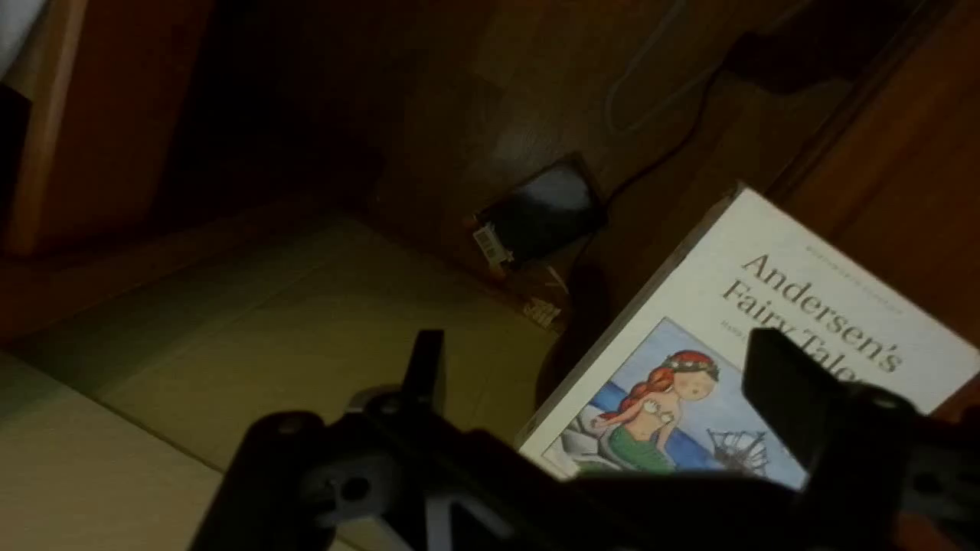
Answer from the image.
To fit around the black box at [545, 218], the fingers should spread 11.1 cm.
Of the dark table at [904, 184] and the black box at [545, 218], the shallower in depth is the dark table.
